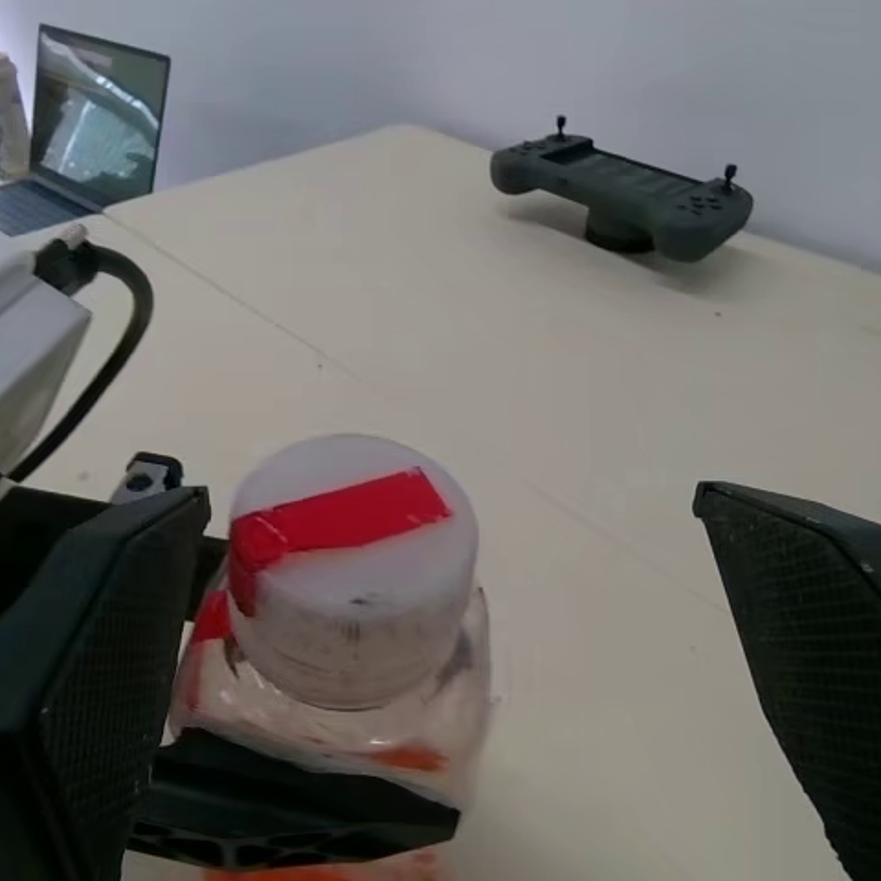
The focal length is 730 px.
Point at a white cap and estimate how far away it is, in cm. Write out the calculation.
Pixel: (347, 624)
Opposite edges: (262, 570), (473, 574)
Span in the image = sqrt((473 - 262)^2 + (574 - 570)^2) = 211 px
Actual span ≈ 2.9 cm
Distance = focal length * actual span / span in the image = 730 * 2.9 / 211 = 10.0 cm
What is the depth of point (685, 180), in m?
0.574
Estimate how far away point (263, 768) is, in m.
0.113
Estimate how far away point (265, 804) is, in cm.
11.3
